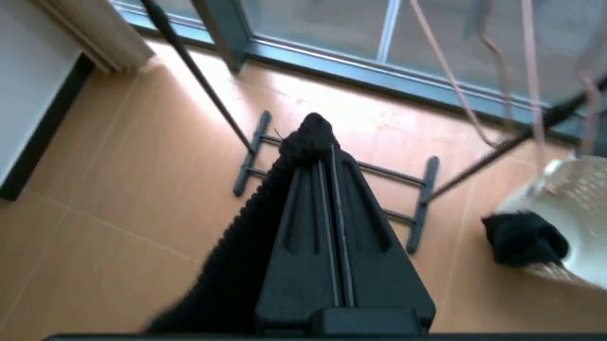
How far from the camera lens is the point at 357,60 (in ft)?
4.452

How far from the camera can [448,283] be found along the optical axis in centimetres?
113.7

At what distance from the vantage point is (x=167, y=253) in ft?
4.210

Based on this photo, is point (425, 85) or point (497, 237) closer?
point (497, 237)

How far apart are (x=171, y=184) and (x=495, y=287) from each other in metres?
1.369

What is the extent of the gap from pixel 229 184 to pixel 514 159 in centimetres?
118.7

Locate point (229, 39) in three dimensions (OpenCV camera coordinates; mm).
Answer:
(-305, -560, 1298)

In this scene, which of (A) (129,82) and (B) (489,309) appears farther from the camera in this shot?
(A) (129,82)

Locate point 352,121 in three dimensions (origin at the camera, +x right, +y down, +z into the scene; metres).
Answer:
(0.226, -0.216, 1.345)

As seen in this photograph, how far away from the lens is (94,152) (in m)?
1.446

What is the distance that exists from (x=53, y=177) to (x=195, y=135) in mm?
707

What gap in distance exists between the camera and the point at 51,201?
4.586 ft

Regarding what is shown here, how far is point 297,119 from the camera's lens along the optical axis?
1375 mm

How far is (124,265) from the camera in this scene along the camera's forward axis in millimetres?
1287

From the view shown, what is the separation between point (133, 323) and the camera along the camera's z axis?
4.002 ft

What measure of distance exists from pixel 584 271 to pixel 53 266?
2.053 m

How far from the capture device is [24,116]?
4.224ft

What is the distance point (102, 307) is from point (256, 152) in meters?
0.895

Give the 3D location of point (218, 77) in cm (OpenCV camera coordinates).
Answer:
(-39.6, -45.3, 147.7)

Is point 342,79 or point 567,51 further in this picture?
point 342,79

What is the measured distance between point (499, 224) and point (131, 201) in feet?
4.705
